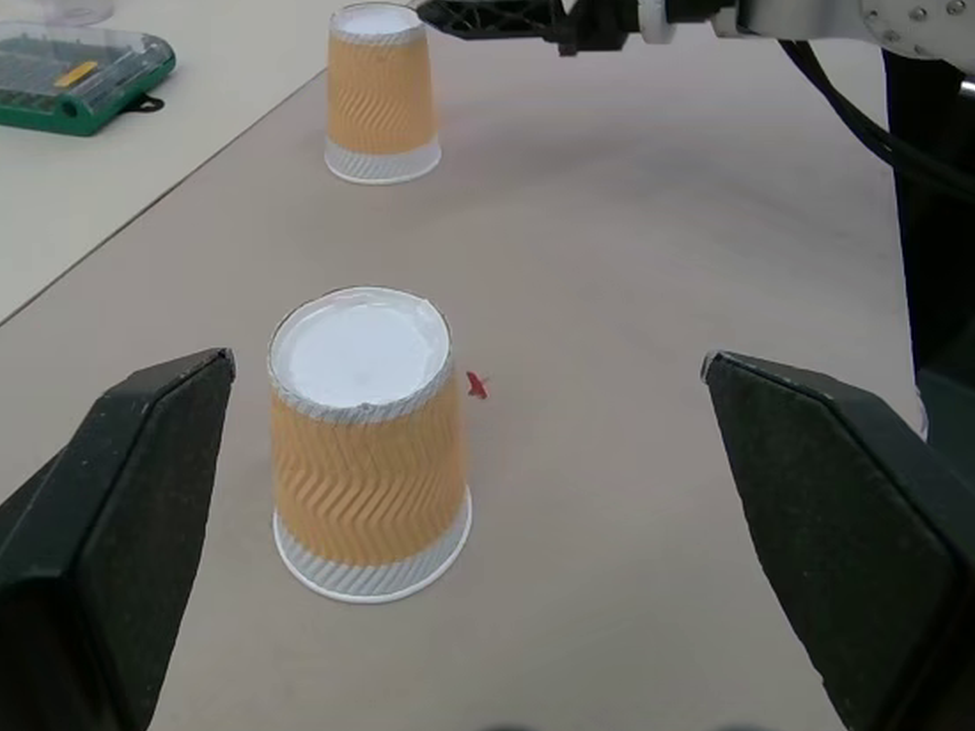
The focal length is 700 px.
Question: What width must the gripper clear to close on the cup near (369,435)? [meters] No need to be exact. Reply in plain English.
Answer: The cup near (369,435) is roughly 0.06 meters across.

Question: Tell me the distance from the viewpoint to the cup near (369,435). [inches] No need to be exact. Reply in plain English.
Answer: The camera sees the cup near (369,435) at a depth of 7 inches.

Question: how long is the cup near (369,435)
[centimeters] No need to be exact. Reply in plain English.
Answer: The longest measurement of the cup near (369,435) is around 10 centimeters.

